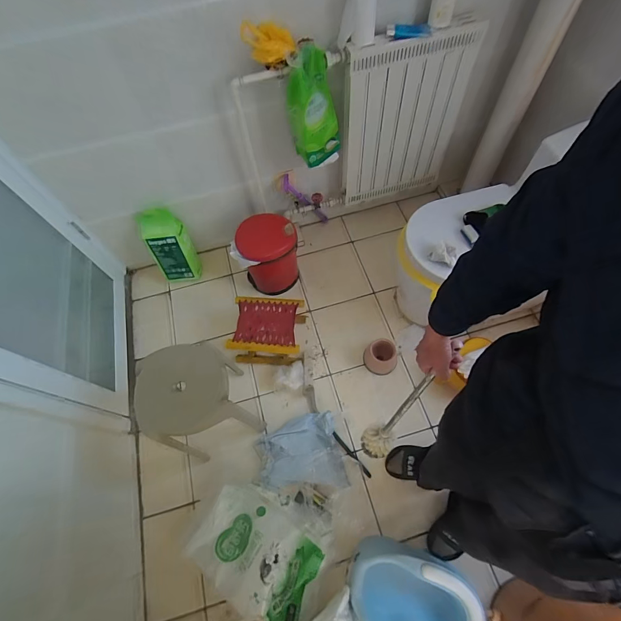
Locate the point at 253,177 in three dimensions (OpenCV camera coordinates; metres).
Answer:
(-0.230, -0.537, 1.380)

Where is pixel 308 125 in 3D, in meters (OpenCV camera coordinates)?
(-0.006, -0.601, 1.108)

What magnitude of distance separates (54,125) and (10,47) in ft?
0.674

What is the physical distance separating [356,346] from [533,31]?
1.214 meters

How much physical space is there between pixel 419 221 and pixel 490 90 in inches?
28.23

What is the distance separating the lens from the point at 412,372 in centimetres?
132.6

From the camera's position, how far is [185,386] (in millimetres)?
922

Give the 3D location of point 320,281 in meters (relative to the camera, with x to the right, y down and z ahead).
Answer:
(0.045, -0.132, 1.550)

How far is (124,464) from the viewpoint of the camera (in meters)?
1.213

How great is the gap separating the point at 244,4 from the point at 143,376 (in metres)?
1.013

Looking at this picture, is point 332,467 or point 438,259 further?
point 332,467

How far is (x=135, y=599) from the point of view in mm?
1041

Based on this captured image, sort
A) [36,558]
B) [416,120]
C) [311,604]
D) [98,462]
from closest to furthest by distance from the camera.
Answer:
[36,558] → [311,604] → [98,462] → [416,120]

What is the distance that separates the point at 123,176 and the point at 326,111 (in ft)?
2.463

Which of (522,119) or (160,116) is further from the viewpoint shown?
(522,119)

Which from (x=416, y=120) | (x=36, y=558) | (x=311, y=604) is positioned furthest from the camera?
(x=416, y=120)

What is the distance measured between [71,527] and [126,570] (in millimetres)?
221

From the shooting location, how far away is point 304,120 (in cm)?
109.2

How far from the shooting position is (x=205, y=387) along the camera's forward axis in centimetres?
93.1

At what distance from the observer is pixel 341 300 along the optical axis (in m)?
1.508

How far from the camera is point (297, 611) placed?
99.2cm

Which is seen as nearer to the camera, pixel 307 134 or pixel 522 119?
pixel 307 134

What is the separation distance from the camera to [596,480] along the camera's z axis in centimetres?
24.4
